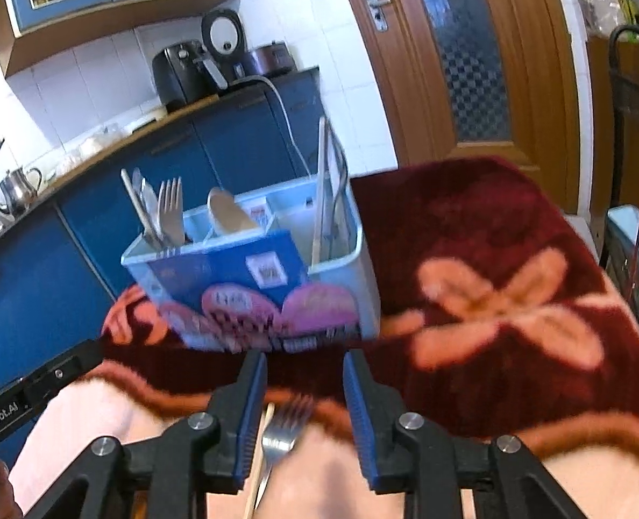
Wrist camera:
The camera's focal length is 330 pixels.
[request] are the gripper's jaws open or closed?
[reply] they're open, with a clear gap between them.
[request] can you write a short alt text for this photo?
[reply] two black gripper jaws reach toward a fork on a blanket-covered surface, with a blue utensil holder behind it.
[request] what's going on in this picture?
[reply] a gripper is pointed at a fork lying on a patterned blanket in a kitchen, with a light blue caddy of utensils just beyond.
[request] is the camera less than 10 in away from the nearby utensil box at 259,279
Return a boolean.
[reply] True
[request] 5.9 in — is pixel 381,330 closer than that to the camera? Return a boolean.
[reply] False
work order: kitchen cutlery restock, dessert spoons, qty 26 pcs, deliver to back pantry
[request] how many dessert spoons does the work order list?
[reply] it lists 26 pcs.
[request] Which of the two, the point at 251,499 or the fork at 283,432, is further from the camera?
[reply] The fork
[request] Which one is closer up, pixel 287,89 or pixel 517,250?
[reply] Pixel 517,250
